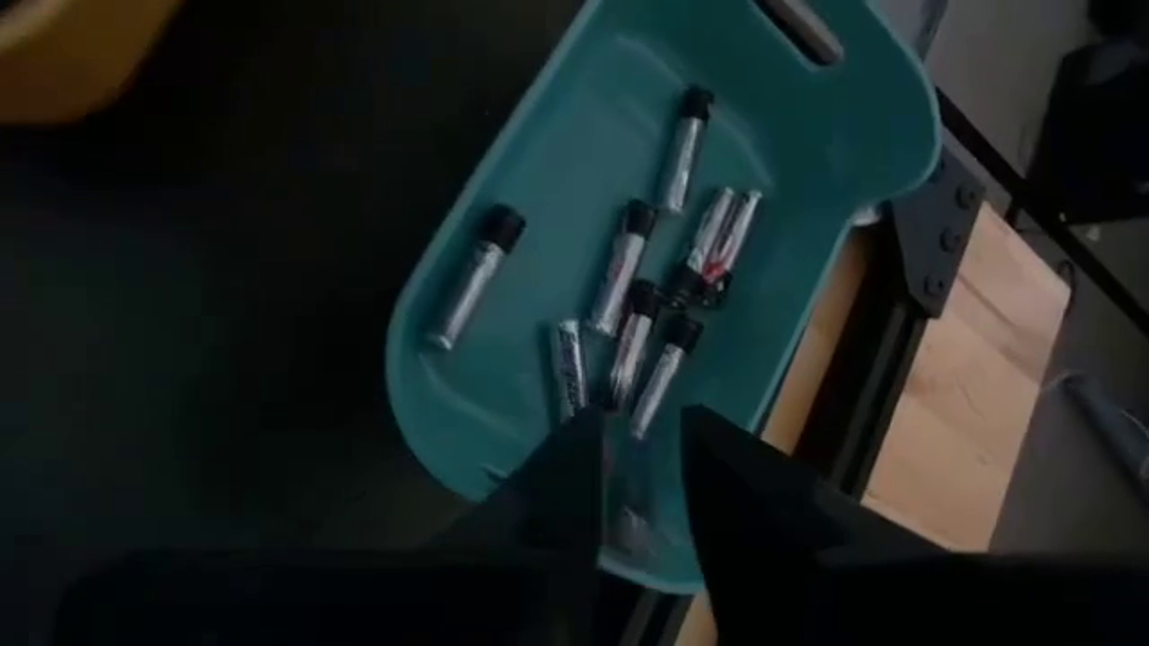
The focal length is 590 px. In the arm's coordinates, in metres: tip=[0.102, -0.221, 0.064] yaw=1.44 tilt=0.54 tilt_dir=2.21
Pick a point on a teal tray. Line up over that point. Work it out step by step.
Teal tray: at (539, 270)
Spot straight below the gripper: (521, 388)
Offset right in the image ≈ 0.005 m
Offset up in the image ≈ 0.035 m
Image right, in the arm's axes = (cos(yaw), sin(yaw)) = (cos(1.44), sin(1.44)) = (0.130, 0.991)
Image up, in the arm's axes = (-sin(yaw), cos(yaw)) = (-0.991, 0.130)
Move = offset right × image right + offset up × image up = 0.005 × (0.130, 0.991) + 0.035 × (-0.991, 0.130) = (-0.034, 0.010) m
Target = tip + move = (0.102, -0.221) + (-0.034, 0.010) = (0.068, -0.211) m
Length of the move = √((-0.034)² + 0.010²) = 0.035 m
Lined up already (within 0.02 m)? 0.035 ≥ 0.02, so no
